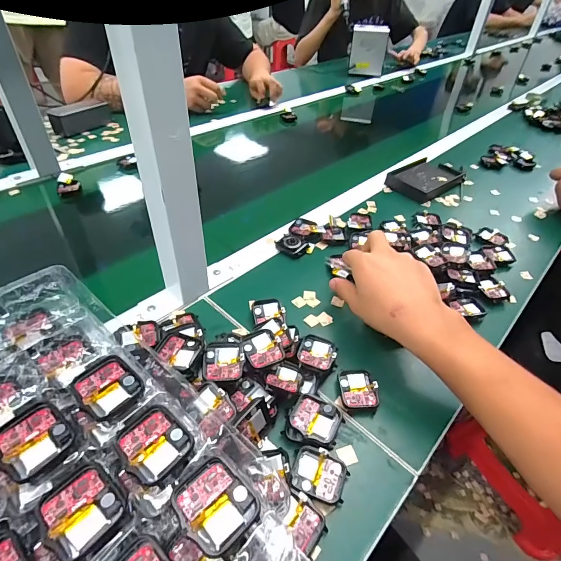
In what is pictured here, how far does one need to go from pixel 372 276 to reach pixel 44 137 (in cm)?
62.4

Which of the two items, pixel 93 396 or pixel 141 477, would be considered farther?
pixel 93 396

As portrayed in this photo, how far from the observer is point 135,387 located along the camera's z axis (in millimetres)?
253

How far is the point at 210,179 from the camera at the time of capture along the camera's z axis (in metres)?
2.205

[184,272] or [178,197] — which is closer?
[178,197]

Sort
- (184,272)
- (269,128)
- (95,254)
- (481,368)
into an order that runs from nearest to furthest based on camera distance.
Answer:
(481,368) < (184,272) < (95,254) < (269,128)

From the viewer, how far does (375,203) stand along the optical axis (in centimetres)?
65.5

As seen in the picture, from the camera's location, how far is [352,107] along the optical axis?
4.646 feet

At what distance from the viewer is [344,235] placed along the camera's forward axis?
56.6 cm

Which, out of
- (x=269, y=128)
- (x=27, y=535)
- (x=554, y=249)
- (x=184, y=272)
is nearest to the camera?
(x=27, y=535)

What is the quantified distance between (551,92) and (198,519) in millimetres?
2043

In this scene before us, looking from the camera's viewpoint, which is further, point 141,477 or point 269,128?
point 269,128

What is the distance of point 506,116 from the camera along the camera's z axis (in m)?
1.044

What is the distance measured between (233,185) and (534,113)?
1.574 meters

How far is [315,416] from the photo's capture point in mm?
329

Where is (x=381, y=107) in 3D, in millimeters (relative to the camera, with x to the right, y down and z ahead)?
(465, -795, 1666)

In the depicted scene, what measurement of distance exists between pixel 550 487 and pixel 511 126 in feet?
3.337

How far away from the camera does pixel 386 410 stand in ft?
1.199

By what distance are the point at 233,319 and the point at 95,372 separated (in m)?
0.189

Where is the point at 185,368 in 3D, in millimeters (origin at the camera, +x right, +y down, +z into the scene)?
(-86, 80, 328)

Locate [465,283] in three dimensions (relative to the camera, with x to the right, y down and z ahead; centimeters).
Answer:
(24.5, 0.4, 48.0)

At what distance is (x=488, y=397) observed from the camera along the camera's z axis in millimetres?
307

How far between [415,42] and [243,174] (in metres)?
1.081
